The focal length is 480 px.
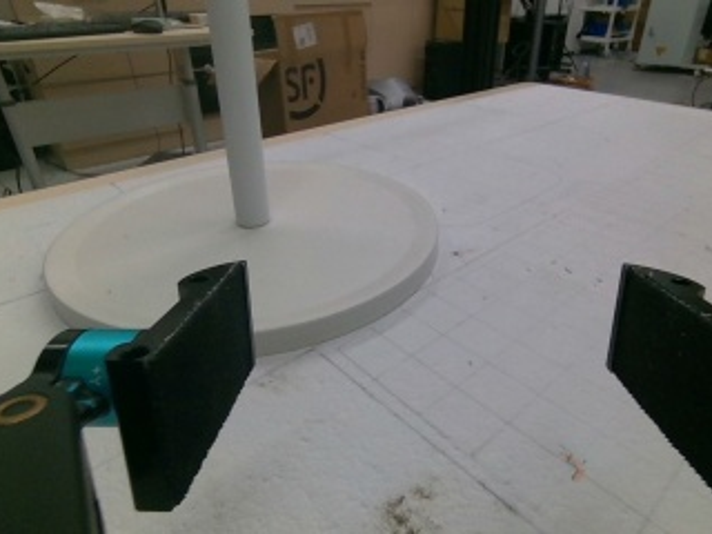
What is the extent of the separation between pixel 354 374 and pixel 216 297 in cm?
10.6

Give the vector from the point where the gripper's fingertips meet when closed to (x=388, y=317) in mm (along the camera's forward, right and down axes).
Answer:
(106, -2, 15)

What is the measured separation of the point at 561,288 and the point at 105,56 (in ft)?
7.714

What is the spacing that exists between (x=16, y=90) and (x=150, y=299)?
2.380m

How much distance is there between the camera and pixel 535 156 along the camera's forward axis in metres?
0.412

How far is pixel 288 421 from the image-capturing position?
169 millimetres

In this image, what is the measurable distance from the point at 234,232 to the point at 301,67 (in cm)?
173.0

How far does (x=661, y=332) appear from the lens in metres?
0.084

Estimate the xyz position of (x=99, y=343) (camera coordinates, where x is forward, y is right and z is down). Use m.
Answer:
(0.080, -0.041, 0.012)

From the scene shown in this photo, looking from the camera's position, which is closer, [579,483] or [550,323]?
[579,483]

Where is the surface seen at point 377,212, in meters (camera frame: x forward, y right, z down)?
(0.291, 0.013, -0.033)

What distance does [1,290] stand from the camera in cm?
24.8

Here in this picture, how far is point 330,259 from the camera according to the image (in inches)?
9.60

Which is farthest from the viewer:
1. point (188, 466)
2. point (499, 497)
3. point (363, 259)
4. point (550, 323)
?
point (363, 259)

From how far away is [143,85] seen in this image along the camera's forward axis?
218.6 centimetres

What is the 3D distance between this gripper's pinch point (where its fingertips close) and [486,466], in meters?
0.071

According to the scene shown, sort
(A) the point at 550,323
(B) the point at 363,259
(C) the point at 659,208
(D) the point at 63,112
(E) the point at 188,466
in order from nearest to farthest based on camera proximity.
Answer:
(E) the point at 188,466
(A) the point at 550,323
(B) the point at 363,259
(C) the point at 659,208
(D) the point at 63,112

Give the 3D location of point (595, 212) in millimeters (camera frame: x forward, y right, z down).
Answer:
(310, 159, -36)

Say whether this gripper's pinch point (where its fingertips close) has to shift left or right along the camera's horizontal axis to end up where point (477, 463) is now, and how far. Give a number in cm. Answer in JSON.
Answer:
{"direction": "right", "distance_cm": 2.2}

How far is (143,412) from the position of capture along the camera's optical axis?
68mm

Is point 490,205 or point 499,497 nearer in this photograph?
point 499,497

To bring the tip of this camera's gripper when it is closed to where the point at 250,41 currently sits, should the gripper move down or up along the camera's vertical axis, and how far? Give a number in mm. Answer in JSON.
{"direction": "up", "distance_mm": 118}

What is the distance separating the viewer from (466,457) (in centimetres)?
15.3

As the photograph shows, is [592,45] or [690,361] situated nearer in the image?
[690,361]

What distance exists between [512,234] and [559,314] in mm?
82

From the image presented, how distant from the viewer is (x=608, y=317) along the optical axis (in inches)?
8.37

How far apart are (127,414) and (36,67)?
98.66 inches
